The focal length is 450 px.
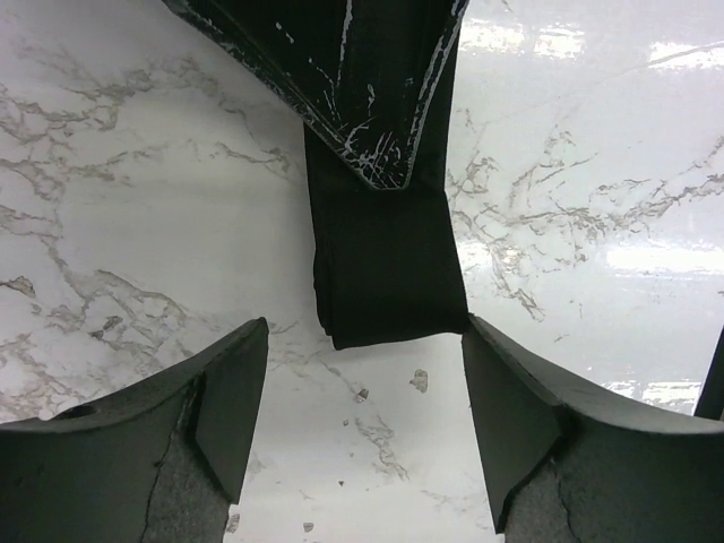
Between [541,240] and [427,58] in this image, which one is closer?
[427,58]

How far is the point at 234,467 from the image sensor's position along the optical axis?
0.113 meters

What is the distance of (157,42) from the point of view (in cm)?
13.6

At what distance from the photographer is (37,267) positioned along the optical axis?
0.494ft

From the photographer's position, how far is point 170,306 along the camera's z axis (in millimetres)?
161

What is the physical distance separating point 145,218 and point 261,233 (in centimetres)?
3.9

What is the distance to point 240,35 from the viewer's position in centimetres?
9.5

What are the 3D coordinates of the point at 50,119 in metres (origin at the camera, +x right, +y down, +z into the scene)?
(-0.100, -0.049, 0.138)

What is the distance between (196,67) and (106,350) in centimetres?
10.5

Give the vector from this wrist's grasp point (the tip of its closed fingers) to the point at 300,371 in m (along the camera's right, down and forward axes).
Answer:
(-0.025, 0.020, 0.026)

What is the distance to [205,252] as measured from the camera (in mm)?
157

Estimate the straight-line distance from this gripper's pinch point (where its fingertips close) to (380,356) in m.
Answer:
0.034

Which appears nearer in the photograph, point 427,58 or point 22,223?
point 427,58

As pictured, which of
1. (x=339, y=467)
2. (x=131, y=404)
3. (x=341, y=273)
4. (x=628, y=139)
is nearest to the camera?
(x=131, y=404)

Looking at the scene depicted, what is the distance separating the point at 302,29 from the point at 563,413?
9.6cm

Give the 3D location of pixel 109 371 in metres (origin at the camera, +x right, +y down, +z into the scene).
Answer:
(-0.097, 0.037, 0.165)

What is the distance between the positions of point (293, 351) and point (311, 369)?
11 millimetres

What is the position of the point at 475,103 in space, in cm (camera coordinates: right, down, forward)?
(3.8, -6.0, 15.5)

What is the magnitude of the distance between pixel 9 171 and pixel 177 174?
0.169 ft

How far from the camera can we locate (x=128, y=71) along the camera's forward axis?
0.137 m

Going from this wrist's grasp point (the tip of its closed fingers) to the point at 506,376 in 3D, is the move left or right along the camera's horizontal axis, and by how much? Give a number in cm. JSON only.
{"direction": "right", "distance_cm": 3.4}

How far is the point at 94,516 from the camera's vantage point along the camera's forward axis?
6.0 centimetres

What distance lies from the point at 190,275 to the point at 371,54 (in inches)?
3.88

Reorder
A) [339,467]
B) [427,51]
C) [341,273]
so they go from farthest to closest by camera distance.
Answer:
[339,467]
[341,273]
[427,51]

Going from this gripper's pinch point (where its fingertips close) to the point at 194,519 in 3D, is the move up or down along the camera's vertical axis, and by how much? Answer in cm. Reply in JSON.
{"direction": "down", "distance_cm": 3.0}

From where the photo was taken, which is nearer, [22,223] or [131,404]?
[131,404]

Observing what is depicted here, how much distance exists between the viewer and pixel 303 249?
162 mm
